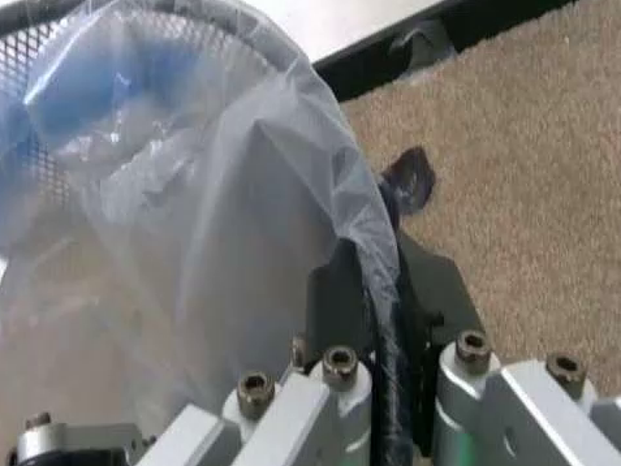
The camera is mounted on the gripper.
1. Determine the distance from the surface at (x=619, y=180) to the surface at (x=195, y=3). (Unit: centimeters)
about 35.3 cm
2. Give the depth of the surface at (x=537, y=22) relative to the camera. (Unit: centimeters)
about 43.4 cm
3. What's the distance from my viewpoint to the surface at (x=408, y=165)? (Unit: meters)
about 0.433 m
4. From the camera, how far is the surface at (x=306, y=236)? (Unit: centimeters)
about 14.1 cm
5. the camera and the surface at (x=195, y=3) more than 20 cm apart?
no
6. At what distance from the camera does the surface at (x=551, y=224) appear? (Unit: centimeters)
about 34.7 cm
